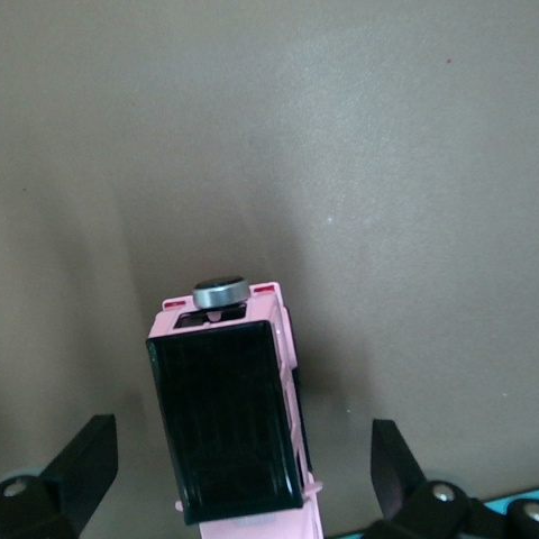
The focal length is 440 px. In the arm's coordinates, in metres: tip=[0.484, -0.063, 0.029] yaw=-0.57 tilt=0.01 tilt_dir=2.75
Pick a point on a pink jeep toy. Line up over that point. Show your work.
Pink jeep toy: pixel (220, 343)
Where the gripper would land: (248, 429)
Gap right in the image ≈ -0.007 m
Gap up in the image ≈ 0.041 m
Image right, in the arm's axes = (cos(yaw), sin(yaw)) = (cos(-0.57), sin(-0.57)) = (0.842, -0.540)
Image up, in the arm's axes = (-sin(yaw), cos(yaw)) = (0.540, 0.842)
Move = gap right * image right + gap up * image up = -0.007 * (0.842, -0.540) + 0.041 * (0.540, 0.842) = (0.016, 0.038) m
Goal = tip + move = (0.484, -0.063) + (0.016, 0.038) = (0.500, -0.025) m
Distance to move = sqrt(0.016^2 + 0.038^2) = 0.041 m
Lined up before moving (within 0.02 m)? 0.041 >= 0.02, so no
